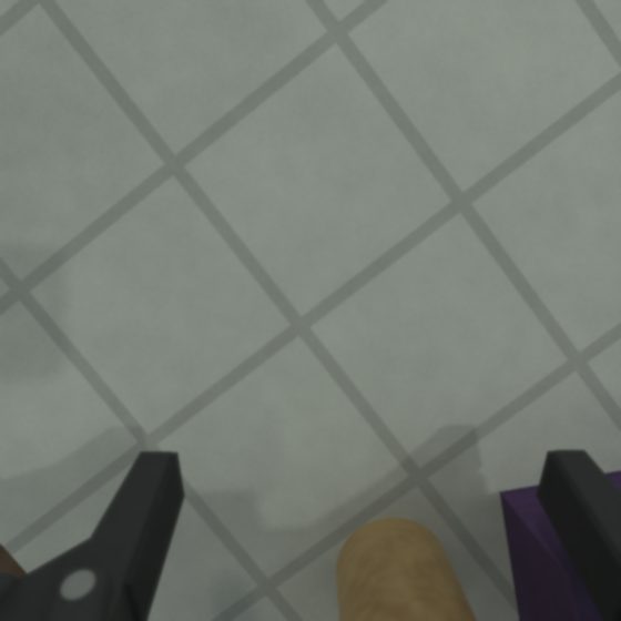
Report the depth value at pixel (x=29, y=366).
12.6 centimetres
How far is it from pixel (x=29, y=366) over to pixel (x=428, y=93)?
12.0 centimetres
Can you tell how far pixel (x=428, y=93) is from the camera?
11.9 centimetres
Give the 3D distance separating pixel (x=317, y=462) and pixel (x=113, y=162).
9.1 centimetres
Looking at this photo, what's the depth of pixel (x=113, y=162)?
12.1 centimetres
